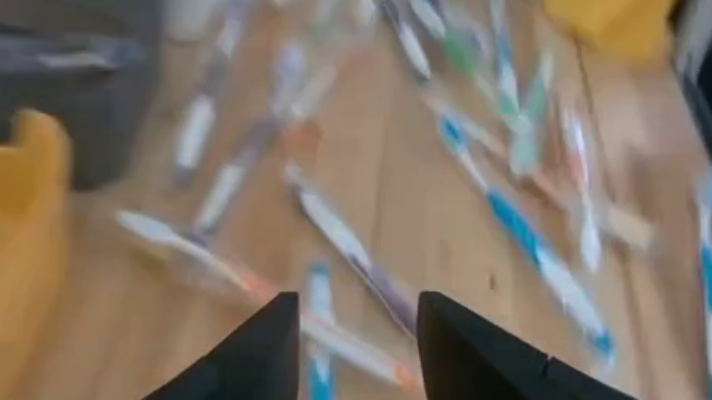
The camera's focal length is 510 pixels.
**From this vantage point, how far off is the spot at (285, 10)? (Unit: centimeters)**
42 centimeters from the camera.

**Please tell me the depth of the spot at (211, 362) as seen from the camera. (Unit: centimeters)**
Around 7 centimeters.

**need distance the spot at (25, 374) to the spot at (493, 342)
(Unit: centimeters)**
My estimate is 23 centimeters.

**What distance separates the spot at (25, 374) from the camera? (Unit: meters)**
It's about 0.22 meters away.

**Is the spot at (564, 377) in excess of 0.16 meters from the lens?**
no

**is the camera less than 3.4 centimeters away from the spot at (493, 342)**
no

